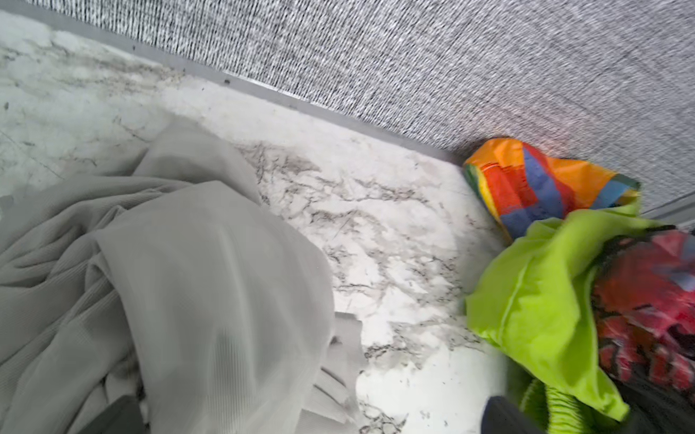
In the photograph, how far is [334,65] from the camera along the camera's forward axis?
391 mm

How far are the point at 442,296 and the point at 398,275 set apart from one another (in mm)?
55

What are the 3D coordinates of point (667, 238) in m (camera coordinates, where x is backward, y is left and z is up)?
(-0.378, -0.304, -0.018)

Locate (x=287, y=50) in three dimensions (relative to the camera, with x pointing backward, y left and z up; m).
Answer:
(-0.369, 0.065, 0.165)

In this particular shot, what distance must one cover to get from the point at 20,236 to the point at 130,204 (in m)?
0.05

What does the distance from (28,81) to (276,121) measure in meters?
0.20

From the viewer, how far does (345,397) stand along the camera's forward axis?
27.9 cm

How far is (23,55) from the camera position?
0.819ft

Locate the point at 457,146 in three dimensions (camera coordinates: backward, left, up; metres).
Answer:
(-0.521, -0.152, 0.093)

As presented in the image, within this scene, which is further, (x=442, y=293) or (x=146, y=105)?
(x=442, y=293)

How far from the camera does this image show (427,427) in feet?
1.01

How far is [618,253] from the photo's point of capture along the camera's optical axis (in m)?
0.40

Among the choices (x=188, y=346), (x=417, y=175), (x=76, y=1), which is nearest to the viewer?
(x=188, y=346)

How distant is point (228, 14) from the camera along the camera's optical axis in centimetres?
33.1

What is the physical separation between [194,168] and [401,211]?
235 mm

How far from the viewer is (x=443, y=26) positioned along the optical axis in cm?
37.4

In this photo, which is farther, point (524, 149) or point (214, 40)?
point (524, 149)

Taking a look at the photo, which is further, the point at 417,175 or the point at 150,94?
the point at 417,175

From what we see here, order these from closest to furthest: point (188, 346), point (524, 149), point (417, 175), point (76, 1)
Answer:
point (188, 346), point (76, 1), point (417, 175), point (524, 149)

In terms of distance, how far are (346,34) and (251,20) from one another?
0.317 feet

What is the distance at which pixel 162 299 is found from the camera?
12.9 centimetres

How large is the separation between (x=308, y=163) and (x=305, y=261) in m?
0.17

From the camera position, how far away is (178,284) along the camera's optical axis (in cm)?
13.7
